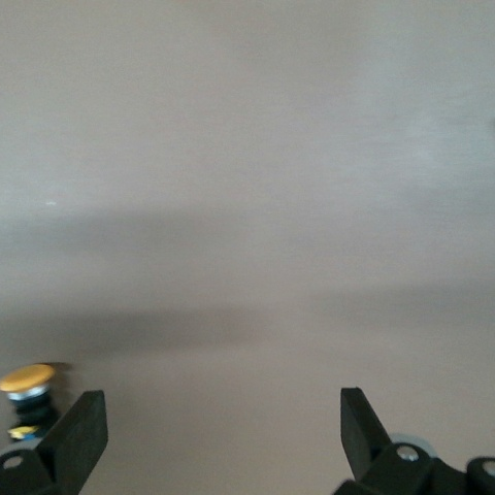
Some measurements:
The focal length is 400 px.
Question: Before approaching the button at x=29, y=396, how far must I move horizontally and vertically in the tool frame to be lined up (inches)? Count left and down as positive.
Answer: 6.4, 2.9

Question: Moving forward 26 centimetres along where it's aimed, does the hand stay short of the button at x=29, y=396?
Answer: No

